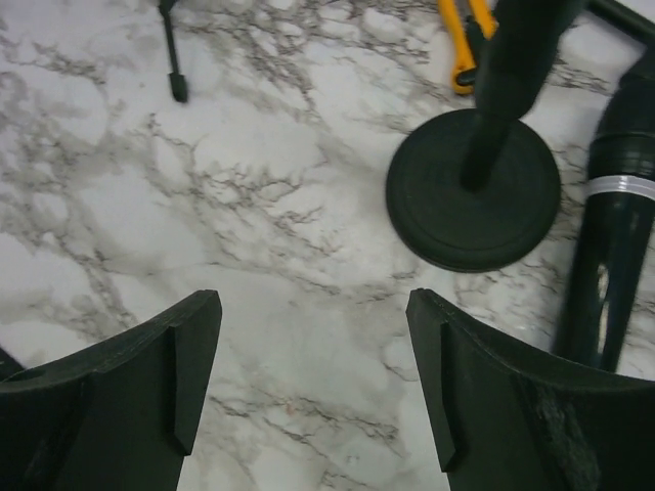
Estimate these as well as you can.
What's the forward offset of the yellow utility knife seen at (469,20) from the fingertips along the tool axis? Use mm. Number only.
219
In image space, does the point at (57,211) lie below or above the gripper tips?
above
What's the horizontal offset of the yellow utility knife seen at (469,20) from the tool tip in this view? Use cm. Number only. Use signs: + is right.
10.5
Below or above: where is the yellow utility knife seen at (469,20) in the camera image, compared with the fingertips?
above
